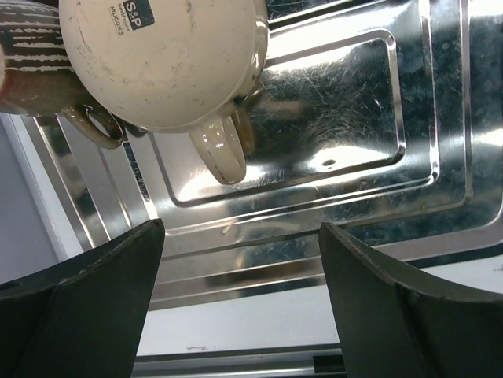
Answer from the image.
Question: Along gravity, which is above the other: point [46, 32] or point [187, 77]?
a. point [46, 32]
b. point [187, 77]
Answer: b.

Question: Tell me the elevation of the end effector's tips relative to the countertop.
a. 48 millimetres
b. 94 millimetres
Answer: b.

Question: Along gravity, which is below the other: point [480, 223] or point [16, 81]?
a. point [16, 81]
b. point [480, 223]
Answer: b.

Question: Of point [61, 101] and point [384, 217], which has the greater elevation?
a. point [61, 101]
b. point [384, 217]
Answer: a.

